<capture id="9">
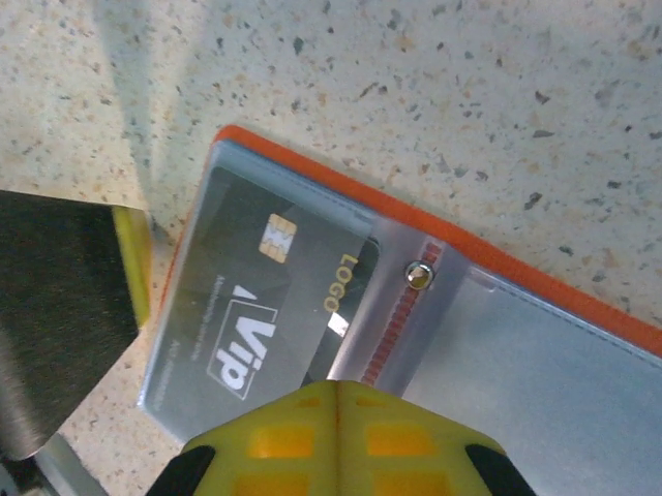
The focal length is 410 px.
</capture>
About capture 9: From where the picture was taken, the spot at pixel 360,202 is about 10.6 centimetres away.
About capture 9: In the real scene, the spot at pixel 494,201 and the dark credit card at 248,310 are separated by 7.7 centimetres, point to point.
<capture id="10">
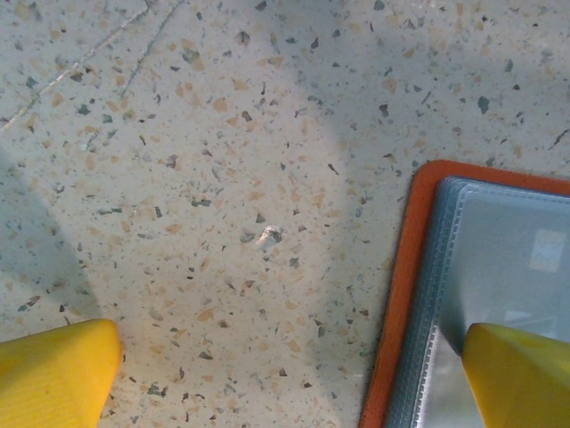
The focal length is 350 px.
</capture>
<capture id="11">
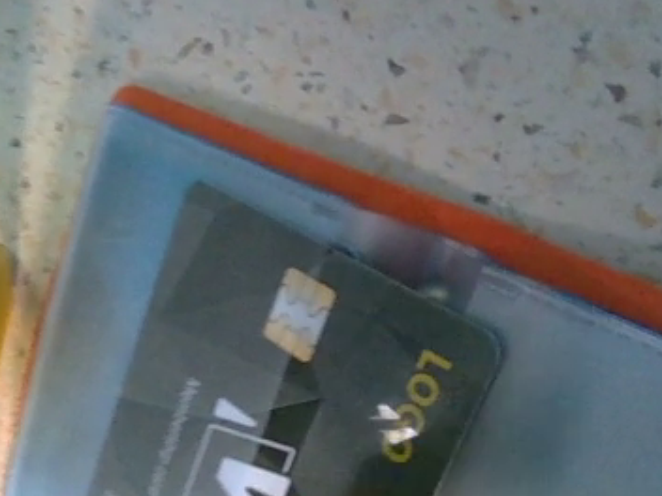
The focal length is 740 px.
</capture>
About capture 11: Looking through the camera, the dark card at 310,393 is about 11.1 centimetres away.
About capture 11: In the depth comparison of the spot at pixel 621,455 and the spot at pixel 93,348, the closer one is the spot at pixel 621,455.
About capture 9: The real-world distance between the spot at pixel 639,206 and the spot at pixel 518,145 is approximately 2.6 centimetres.
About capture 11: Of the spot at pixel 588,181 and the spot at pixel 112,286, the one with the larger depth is the spot at pixel 112,286.
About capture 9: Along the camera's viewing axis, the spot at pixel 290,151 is 11.4 centimetres out.
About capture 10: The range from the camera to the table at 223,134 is 9.2 centimetres.
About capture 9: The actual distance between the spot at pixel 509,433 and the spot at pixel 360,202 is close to 6.7 centimetres.
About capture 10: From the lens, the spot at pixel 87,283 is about 9.5 centimetres away.
